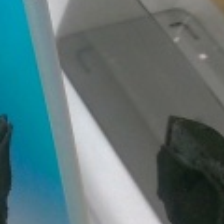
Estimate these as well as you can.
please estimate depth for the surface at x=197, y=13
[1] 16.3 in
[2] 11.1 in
1
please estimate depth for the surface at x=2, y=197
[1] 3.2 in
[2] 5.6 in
1
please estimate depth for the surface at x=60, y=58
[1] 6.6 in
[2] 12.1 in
2
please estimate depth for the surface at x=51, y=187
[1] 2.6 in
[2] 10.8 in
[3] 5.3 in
3
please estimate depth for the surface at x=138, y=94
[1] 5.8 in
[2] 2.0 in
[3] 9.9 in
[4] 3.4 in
3
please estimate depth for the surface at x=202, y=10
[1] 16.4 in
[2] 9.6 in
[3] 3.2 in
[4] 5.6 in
1
